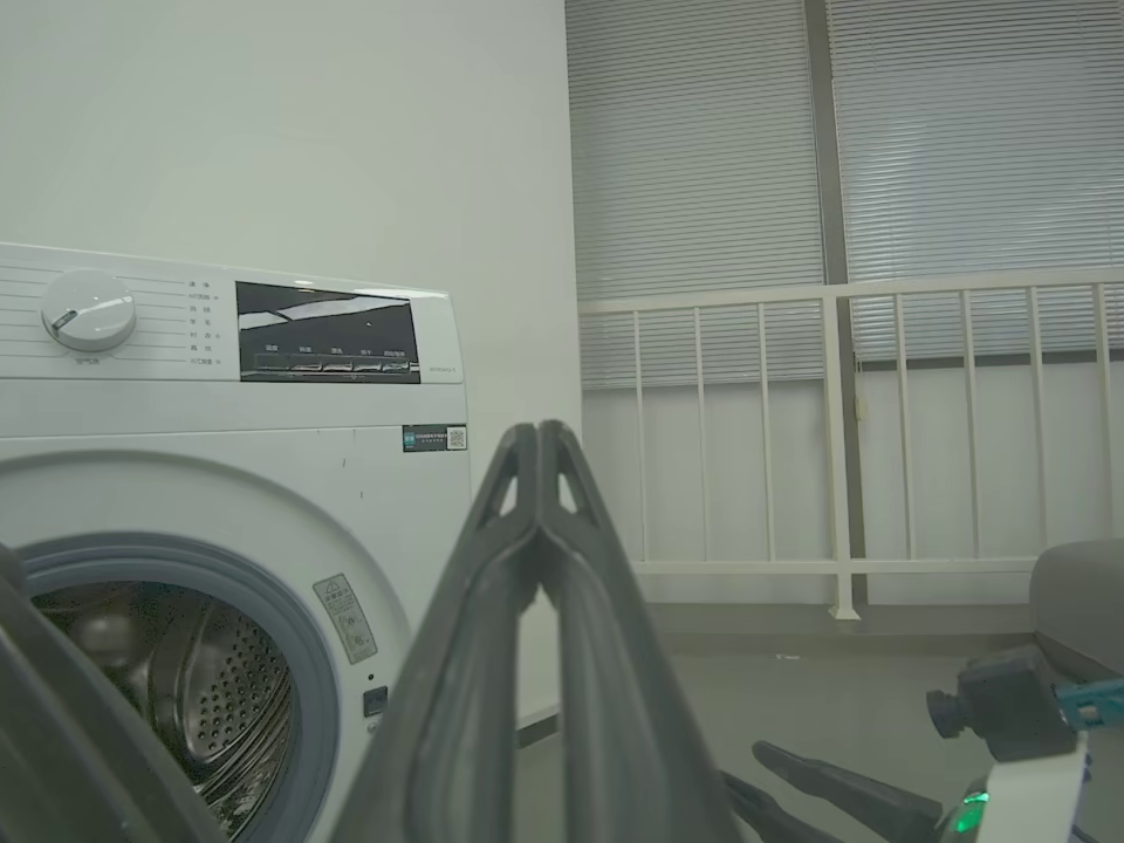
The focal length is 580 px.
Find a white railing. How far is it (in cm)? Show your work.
Location: (778, 294)
Opposite edges: (939, 278), (958, 572)
Span in the image = sqrt((958 - 939)^2 + (572 - 278)^2) = 295 px
Physical span ≈ 83.0 cm
Distance from the camera = focal length * physical span / span in the image = 580 * 83.0 / 295 = 163.2 cm
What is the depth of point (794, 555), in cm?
177.2
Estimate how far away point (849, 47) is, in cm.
163.4
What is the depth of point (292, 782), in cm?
48.0
